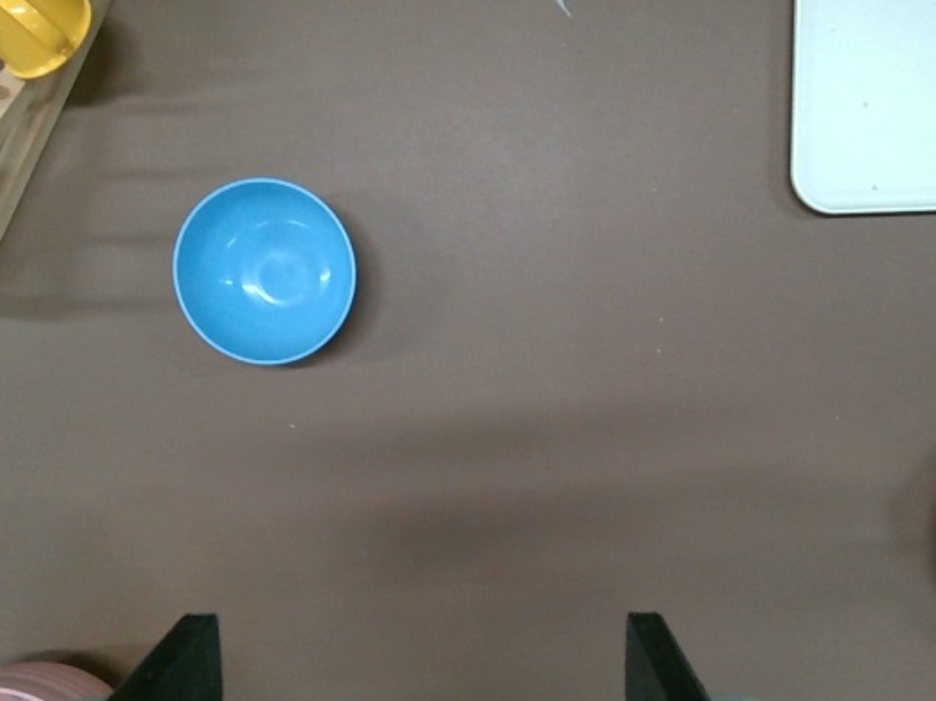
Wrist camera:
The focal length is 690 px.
lateral correction for the blue bowl at [263, 267]: left
wrist image vertical delta from the gripper axis to the blue bowl at [263, 267]: 108mm up
lens-to-blue bowl at [263, 267] distance: 536mm
